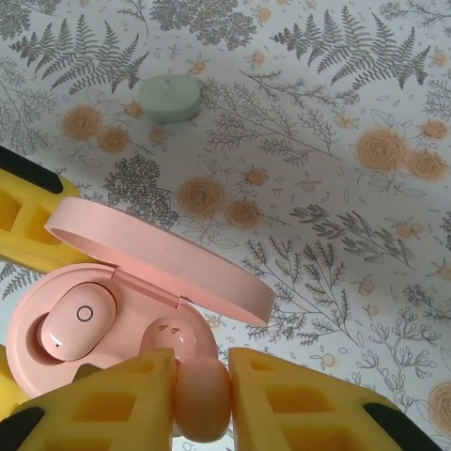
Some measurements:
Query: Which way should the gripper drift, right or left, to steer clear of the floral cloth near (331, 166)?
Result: left
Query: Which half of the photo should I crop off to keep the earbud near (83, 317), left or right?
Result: right
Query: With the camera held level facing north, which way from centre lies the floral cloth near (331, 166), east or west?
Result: east
